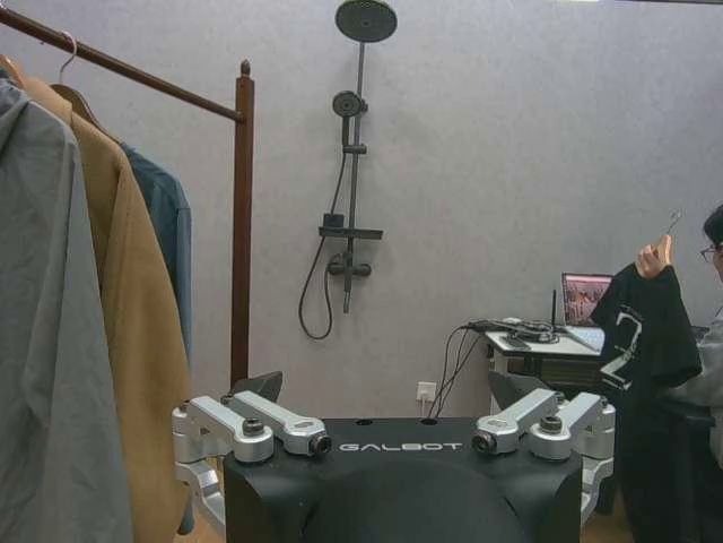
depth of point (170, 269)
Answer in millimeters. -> 725 mm
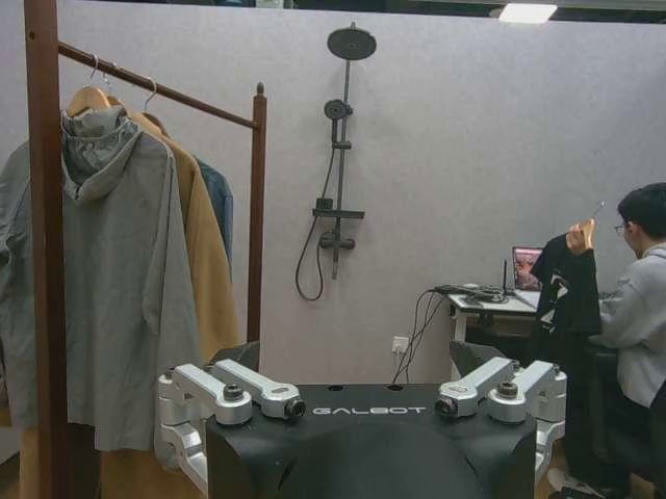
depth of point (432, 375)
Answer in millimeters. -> 2302 mm
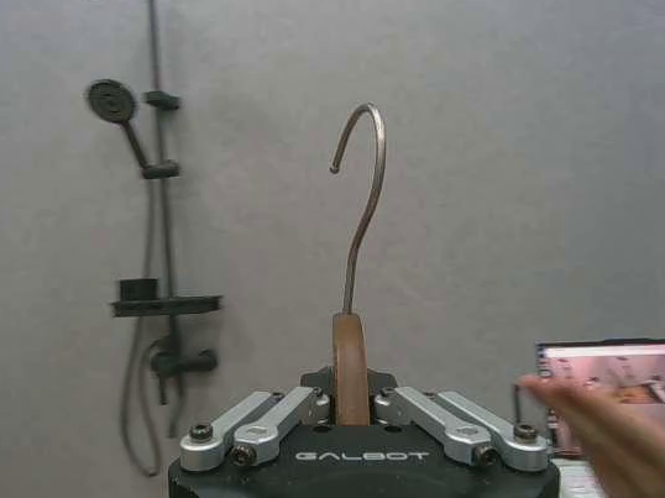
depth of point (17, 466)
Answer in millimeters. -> 1463 mm
